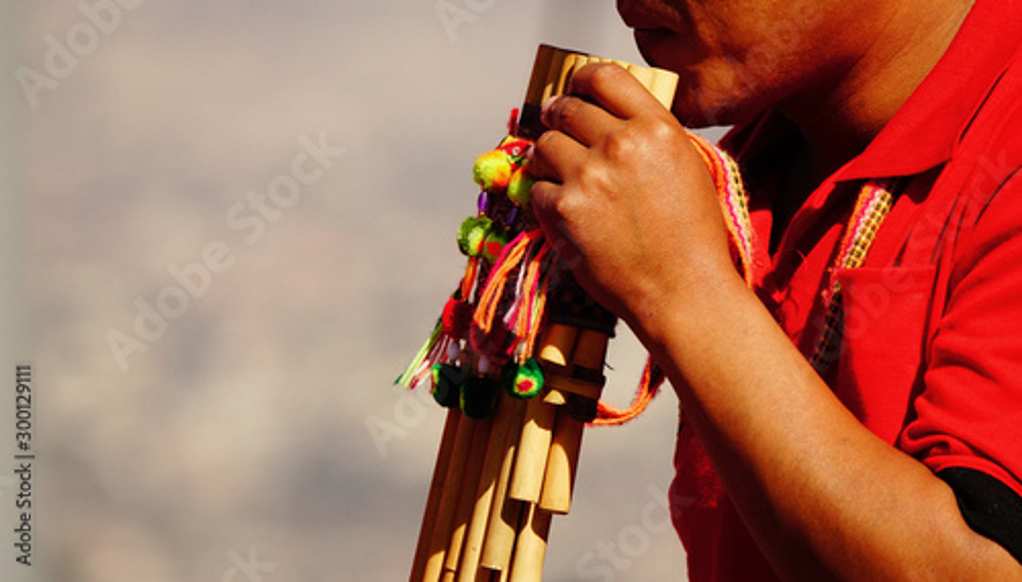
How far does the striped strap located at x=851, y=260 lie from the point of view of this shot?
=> 114.7 cm.
